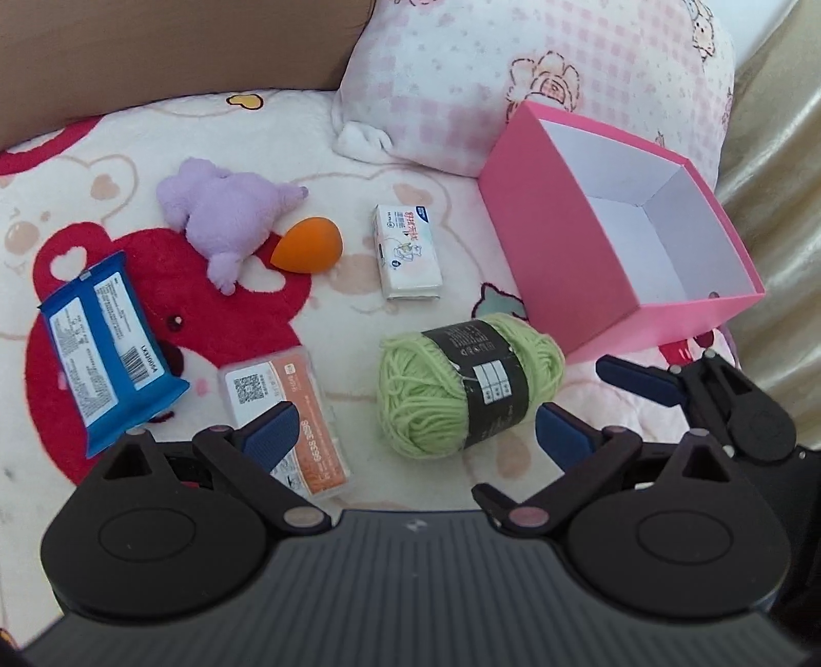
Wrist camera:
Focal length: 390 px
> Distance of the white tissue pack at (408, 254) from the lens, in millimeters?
Looks like 291 mm.
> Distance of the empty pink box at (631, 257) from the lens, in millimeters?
Looks like 404 mm.
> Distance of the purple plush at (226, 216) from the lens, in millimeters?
Looks like 236 mm.
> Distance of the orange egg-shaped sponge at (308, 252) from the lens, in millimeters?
Looks like 262 mm.
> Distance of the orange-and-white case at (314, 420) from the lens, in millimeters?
Looks like 204 mm.
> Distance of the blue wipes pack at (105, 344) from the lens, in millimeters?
Looks like 185 mm.
